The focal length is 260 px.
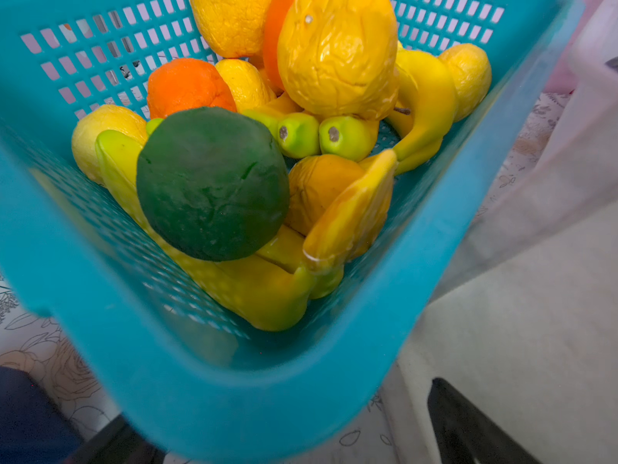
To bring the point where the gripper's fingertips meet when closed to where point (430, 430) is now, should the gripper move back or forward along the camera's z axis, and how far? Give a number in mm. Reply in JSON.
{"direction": "forward", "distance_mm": 32}

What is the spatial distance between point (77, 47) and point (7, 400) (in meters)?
0.19

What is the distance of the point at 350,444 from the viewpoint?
0.12 metres

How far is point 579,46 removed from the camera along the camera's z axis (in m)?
0.13

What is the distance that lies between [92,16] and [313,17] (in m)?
0.15

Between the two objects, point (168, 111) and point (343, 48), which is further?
point (168, 111)

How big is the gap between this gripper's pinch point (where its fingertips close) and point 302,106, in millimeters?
131

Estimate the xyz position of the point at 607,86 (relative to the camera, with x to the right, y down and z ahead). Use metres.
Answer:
(0.127, -0.058, 0.116)

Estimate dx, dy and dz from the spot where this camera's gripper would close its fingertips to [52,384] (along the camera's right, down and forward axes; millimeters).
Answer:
(-131, 19, 37)

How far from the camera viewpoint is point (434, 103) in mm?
161

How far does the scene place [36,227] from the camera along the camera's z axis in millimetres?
60

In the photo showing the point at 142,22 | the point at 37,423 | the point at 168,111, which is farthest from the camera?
the point at 142,22

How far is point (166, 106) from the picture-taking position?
0.493ft

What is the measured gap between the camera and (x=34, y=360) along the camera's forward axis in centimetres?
13.5

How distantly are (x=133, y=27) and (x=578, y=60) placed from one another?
258 mm

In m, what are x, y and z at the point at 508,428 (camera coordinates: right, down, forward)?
(0.092, 0.085, 0.118)

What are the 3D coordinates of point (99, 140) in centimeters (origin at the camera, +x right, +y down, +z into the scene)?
(-9.9, -4.0, 12.2)

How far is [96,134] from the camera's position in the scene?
140mm

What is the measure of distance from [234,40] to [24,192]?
0.17 metres

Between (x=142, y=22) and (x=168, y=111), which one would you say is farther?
(x=142, y=22)

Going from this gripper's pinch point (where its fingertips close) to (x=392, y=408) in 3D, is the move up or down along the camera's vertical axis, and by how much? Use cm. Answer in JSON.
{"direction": "down", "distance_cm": 3.1}

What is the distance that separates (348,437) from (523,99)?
15.8 centimetres

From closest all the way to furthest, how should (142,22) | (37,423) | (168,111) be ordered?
(37,423), (168,111), (142,22)

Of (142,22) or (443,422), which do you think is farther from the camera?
(142,22)

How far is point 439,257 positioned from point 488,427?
4.5cm

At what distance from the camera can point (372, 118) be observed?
0.488 ft

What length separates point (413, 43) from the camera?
0.773 ft
